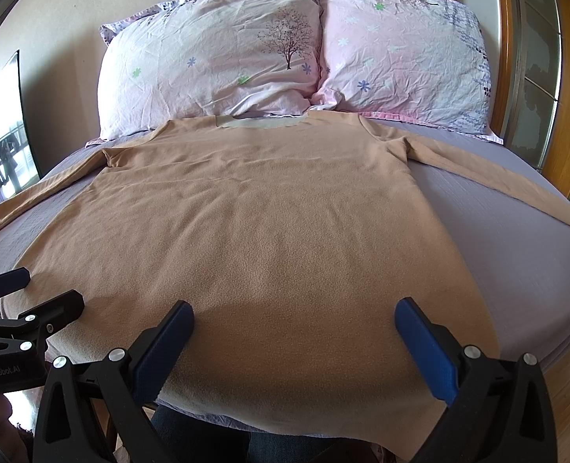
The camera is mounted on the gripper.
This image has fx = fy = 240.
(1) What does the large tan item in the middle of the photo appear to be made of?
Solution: It appears to be made of soft woven or knitted fabric.
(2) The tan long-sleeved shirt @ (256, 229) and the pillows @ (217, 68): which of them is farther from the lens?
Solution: The pillows.
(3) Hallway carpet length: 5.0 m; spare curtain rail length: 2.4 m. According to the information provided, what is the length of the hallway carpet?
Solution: The hallway carpet is 5.0 m long.
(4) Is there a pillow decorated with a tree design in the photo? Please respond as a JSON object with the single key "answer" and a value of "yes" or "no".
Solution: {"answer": "yes"}
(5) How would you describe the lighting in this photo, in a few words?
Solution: Bright and fairly even
